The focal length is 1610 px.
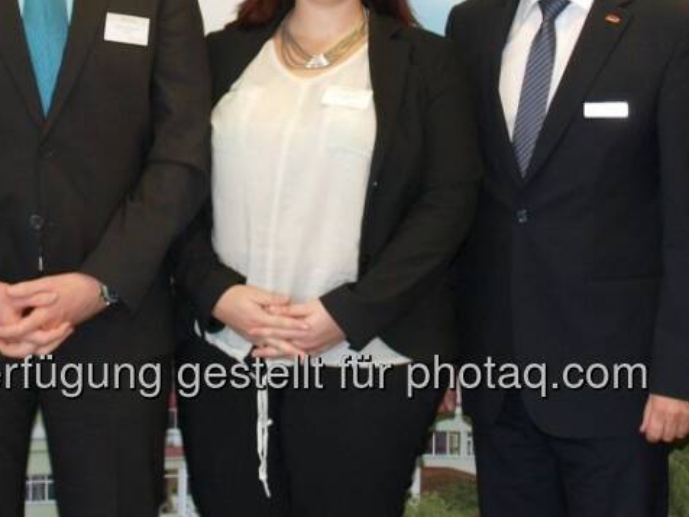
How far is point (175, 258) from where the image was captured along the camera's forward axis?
321 centimetres

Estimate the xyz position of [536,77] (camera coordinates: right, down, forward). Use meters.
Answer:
(0.38, -0.36, 3.24)

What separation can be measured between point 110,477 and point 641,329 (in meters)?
1.08

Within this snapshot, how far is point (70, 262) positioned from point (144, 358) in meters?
0.24

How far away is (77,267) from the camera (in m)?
3.06

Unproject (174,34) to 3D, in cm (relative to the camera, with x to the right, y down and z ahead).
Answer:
(-34, -44, 316)

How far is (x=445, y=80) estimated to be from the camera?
318 centimetres

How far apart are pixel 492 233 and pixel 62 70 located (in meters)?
0.91

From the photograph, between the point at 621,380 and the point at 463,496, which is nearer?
the point at 621,380

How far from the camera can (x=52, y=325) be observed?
2.98 m

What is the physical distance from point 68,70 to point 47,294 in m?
0.44

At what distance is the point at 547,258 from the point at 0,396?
1.10 meters

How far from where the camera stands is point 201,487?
10.6 feet

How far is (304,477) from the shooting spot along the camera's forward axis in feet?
10.4

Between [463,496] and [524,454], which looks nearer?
[524,454]

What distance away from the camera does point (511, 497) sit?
3363 mm

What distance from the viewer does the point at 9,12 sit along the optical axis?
307cm

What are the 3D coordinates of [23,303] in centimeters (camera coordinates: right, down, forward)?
(-60, 8, 298)

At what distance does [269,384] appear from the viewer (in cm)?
314

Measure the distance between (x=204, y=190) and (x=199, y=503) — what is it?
64 cm
